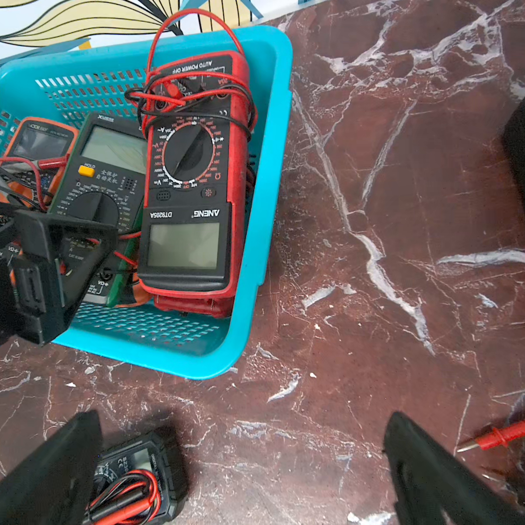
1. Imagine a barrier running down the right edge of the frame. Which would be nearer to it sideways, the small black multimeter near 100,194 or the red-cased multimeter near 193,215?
The red-cased multimeter.
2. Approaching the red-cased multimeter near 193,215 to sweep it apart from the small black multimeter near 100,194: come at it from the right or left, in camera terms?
Left.
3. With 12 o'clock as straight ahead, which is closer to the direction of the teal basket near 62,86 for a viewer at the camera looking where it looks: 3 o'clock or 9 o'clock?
9 o'clock.
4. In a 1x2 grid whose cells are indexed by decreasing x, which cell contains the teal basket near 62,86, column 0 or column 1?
Column 1.
